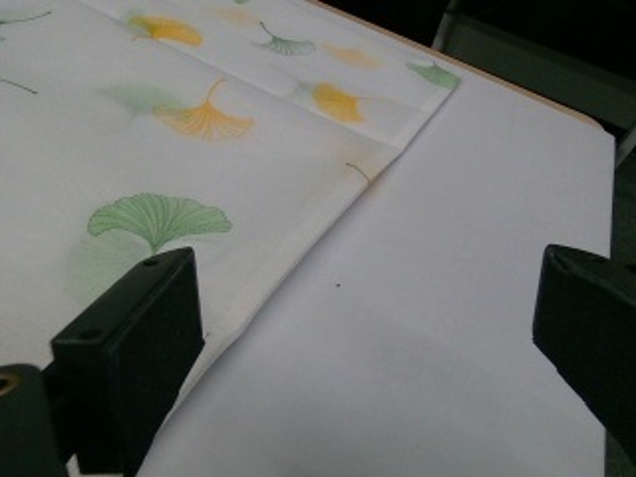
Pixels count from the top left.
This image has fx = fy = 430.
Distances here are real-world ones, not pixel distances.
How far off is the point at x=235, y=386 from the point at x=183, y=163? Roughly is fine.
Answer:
I'd say 13 centimetres.
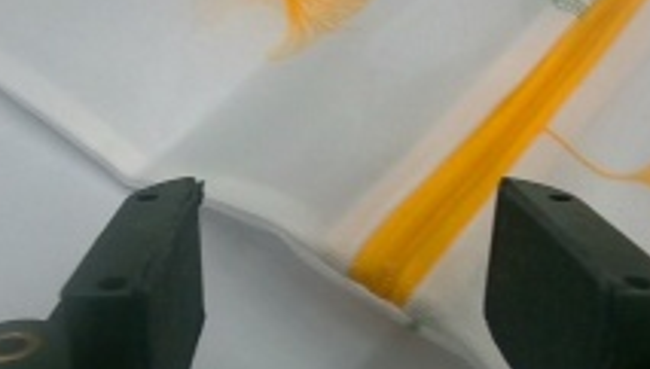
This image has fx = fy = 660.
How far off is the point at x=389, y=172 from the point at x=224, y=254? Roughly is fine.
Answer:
I'd say 5 centimetres.
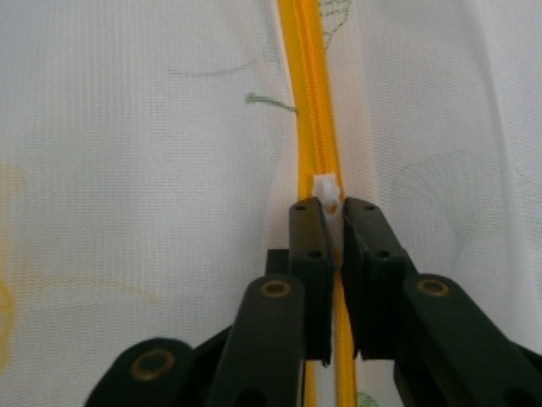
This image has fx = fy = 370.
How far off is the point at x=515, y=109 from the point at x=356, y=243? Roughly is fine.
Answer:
I'd say 10 centimetres.
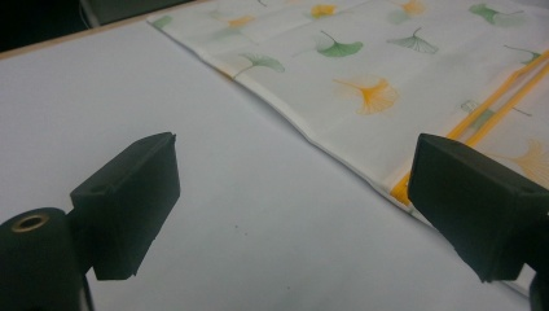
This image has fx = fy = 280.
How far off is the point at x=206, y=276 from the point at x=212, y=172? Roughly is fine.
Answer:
I'd say 7 centimetres.
